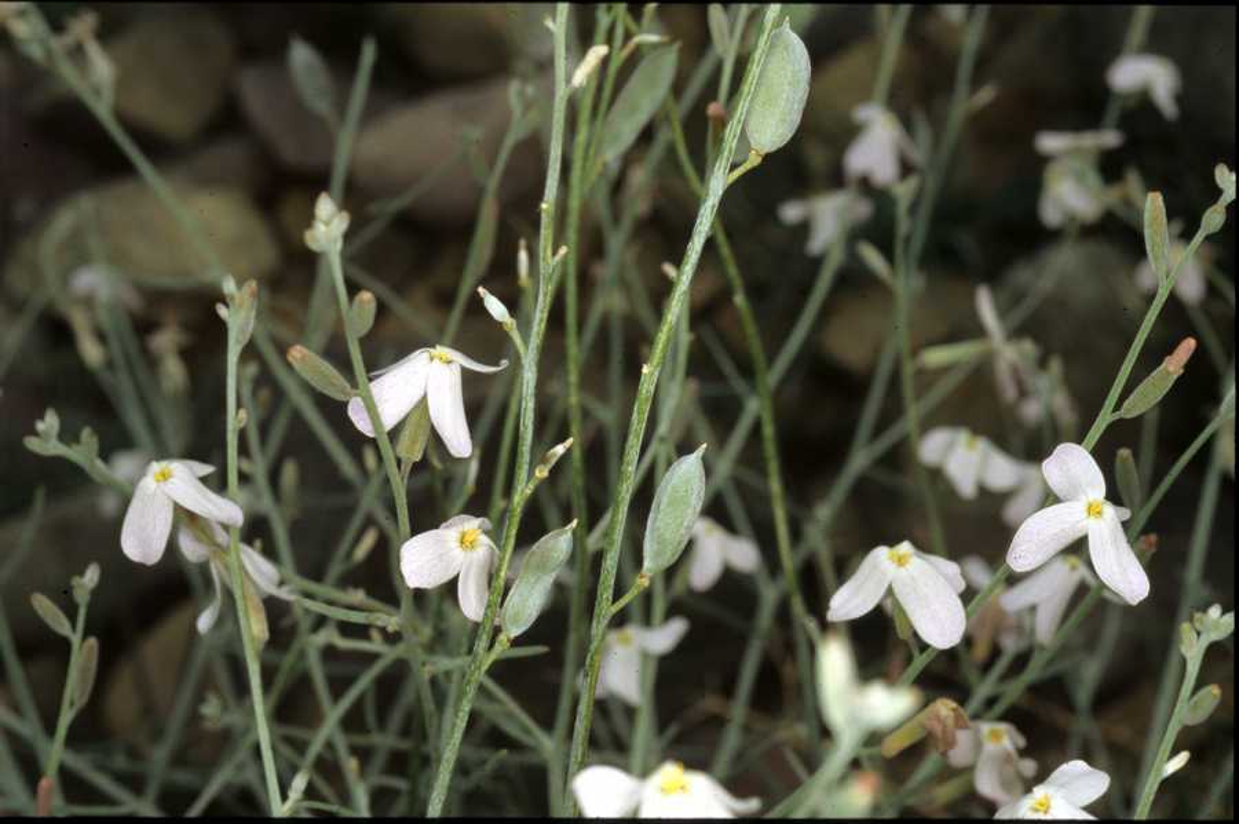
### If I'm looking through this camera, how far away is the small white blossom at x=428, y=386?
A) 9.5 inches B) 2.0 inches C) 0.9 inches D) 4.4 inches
A

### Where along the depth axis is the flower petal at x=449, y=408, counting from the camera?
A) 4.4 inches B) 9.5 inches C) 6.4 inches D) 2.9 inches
B

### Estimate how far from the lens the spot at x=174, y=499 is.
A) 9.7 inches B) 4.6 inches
A

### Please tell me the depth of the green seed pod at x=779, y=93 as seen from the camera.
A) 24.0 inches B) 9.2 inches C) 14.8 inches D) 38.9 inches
B

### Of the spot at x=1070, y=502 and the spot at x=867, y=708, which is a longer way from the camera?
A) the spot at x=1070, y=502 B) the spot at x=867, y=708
A

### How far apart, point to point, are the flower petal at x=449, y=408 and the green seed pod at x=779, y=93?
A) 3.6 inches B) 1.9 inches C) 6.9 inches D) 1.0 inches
B

